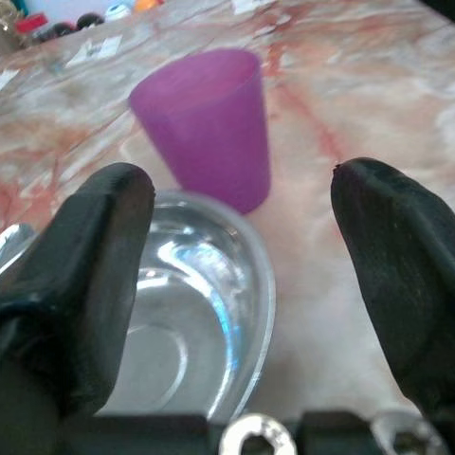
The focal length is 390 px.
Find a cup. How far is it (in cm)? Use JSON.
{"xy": [209, 114], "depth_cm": 17.5}
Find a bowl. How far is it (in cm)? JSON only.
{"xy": [191, 323], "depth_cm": 16.7}
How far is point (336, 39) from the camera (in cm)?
39.1
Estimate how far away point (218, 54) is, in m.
0.21
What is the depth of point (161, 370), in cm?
15.5
